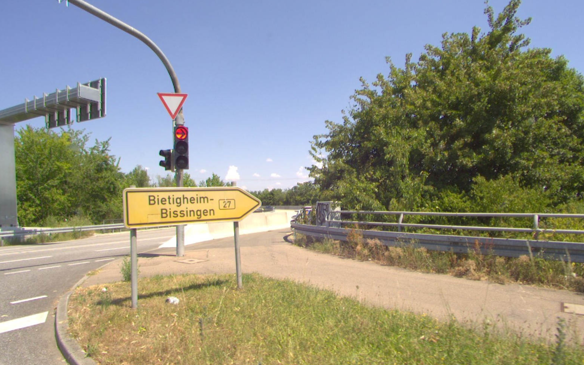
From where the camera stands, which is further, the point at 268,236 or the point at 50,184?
the point at 50,184

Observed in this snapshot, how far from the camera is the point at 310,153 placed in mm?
19966

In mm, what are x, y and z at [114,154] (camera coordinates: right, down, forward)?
(-16639, -2435, 35243)

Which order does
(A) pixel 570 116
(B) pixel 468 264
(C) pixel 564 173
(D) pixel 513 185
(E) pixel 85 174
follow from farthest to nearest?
(E) pixel 85 174, (A) pixel 570 116, (C) pixel 564 173, (D) pixel 513 185, (B) pixel 468 264

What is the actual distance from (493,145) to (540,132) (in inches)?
49.8

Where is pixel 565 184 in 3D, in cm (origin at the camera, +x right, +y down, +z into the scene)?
(722, 4, 955)

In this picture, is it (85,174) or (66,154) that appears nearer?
(85,174)

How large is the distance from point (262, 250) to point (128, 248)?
6305mm

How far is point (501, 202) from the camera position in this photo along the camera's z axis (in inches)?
317

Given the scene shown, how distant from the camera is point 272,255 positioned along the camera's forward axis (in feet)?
30.9

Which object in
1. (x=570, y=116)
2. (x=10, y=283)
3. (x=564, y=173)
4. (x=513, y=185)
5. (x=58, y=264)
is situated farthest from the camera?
(x=570, y=116)

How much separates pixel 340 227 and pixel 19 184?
30.6 m

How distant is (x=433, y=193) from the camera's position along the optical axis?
9503mm

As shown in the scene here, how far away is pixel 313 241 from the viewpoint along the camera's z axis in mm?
11297

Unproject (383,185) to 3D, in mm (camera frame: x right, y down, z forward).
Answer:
(2775, 91, 11153)

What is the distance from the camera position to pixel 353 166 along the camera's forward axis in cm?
1247

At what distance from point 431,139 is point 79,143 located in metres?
32.7

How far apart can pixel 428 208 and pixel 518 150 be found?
9.20 feet

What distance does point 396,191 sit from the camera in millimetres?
9805

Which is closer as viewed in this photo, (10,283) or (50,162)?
(10,283)

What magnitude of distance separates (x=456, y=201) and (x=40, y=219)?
32.8 meters

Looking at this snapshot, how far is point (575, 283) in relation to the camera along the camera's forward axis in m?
5.61

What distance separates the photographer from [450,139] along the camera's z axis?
1052 centimetres
